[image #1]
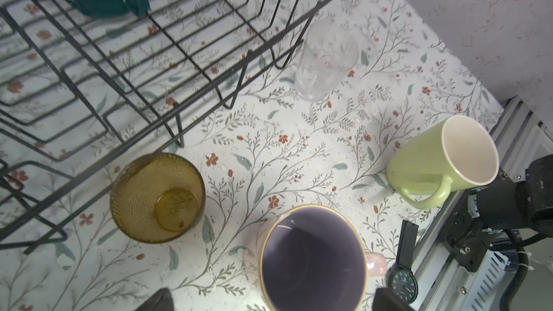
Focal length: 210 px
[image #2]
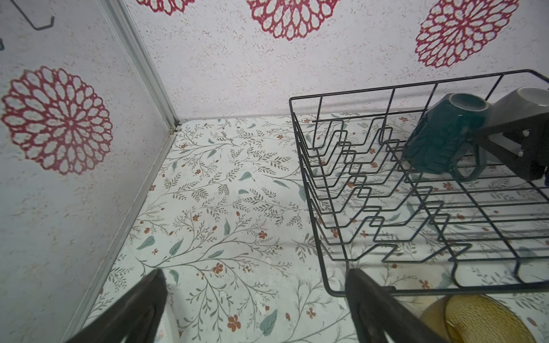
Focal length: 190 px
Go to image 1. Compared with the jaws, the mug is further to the right in the image.
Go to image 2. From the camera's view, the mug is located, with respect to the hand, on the right.
